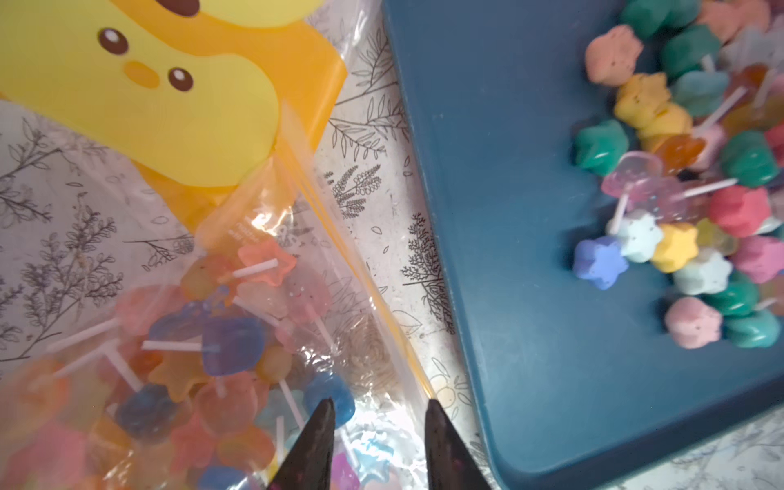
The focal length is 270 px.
Tell me which way, left or right, the TCP should go for the blue tray at column 594, row 399.
Answer: right
how much do we shift the wrist sideways to center the fingers on the ziploc bag at column 181, row 392
I need it in cm.
Answer: left 7.8 centimeters
